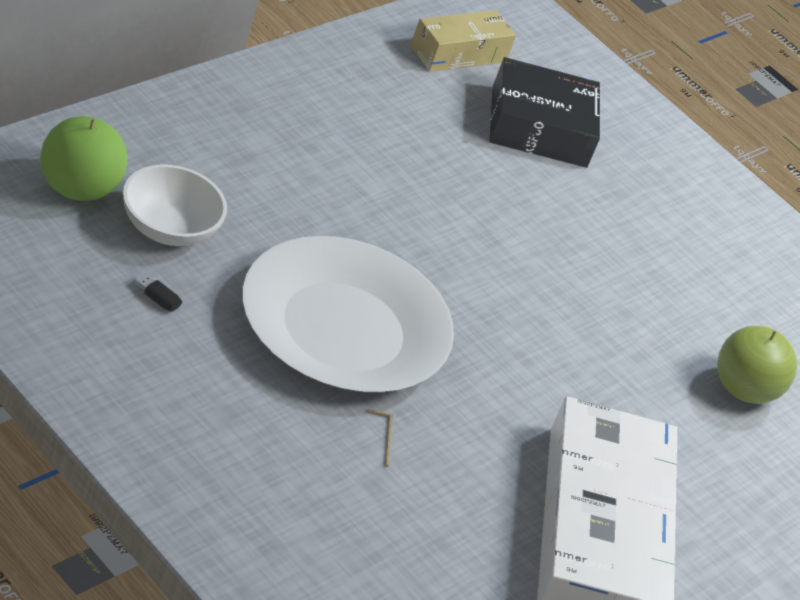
* **lens-to-surface at (166, 555) distance:** 1.60 metres.
* **depth of the box @ (462, 40):** 2.09 metres.
* **estimated 3D distance, the surface at (699, 91) to the bowl @ (174, 204):** 1.63 metres.
* **distant one of the surface at (699, 91), the bowl @ (174, 204):** The surface at (699, 91).
